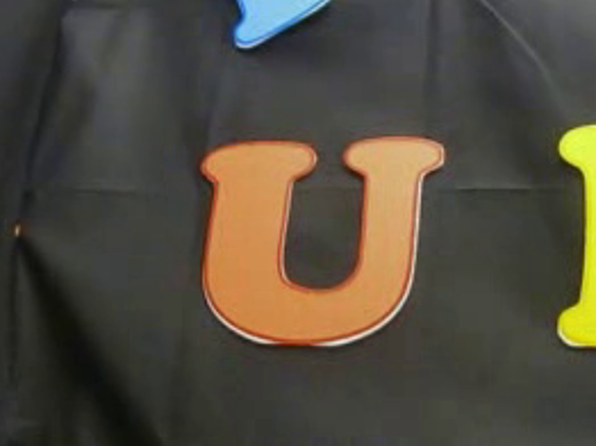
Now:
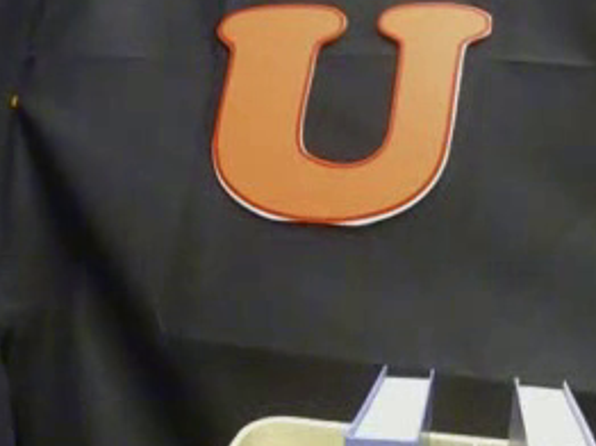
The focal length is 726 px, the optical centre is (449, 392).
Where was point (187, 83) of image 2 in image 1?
[176, 215]
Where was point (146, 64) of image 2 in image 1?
[137, 198]
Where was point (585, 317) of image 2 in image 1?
[541, 414]
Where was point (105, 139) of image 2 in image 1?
[103, 268]
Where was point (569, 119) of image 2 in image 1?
[517, 238]
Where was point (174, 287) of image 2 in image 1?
[172, 402]
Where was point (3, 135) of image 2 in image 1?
[8, 261]
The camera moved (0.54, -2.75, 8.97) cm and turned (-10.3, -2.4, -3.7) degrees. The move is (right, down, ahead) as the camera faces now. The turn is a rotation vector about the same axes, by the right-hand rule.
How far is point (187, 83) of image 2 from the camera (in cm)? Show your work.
Same point in image 1: (176, 215)
Lens distortion: too large to triangulate
Depth ≈ 71.3 cm
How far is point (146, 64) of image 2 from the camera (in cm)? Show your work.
Same point in image 1: (137, 198)
Lens distortion: too large to triangulate
Depth ≈ 71.0 cm
